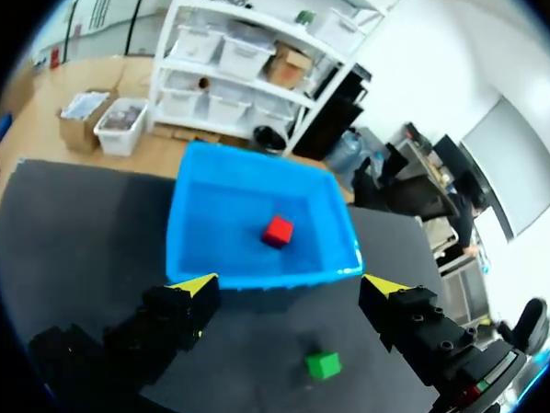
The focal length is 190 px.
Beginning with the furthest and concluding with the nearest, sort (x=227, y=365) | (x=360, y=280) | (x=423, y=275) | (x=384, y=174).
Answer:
(x=384, y=174) > (x=423, y=275) > (x=360, y=280) > (x=227, y=365)

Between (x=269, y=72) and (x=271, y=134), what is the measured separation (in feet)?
1.482

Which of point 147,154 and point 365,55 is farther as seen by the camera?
point 365,55

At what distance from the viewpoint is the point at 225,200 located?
0.275m

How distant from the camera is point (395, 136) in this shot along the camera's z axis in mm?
1997

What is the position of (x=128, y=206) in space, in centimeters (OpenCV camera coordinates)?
(-19.4, 0.0, 20.3)

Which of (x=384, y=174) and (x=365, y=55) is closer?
(x=365, y=55)

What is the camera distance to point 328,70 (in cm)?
128.1

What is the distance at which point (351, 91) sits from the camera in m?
1.319

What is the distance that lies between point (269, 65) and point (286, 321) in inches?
53.32

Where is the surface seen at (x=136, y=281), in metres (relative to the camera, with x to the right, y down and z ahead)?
(-0.156, 0.082, 0.165)

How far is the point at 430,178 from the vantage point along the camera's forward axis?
26.88 inches

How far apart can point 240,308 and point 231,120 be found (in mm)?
1288

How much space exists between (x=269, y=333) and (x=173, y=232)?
160 mm

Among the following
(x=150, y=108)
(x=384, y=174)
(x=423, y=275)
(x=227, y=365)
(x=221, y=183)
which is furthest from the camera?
(x=384, y=174)

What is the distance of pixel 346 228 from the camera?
25.7cm

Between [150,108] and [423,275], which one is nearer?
[423,275]

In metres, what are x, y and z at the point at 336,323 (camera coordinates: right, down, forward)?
(0.088, 0.174, 0.240)

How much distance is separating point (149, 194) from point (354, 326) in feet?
1.193

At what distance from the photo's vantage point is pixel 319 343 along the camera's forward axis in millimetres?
212

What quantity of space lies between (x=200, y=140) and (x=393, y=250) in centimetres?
131.4

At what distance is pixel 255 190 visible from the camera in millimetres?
306

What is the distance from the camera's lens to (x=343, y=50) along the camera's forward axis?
86.1 centimetres
